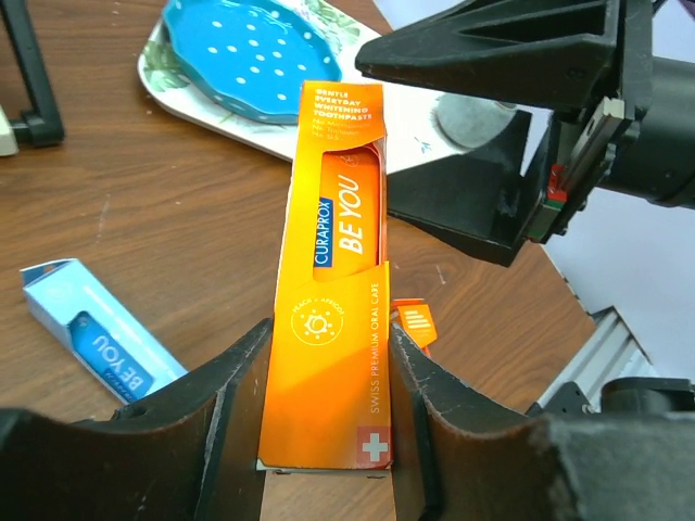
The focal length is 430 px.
Hey, which is nearer the camera, the orange carton at (327, 411) or the blue dotted plate at (250, 53)? orange carton
Do you know how wide the orange carton at (327, 411) is? Give it in millimetres. Number only. 35
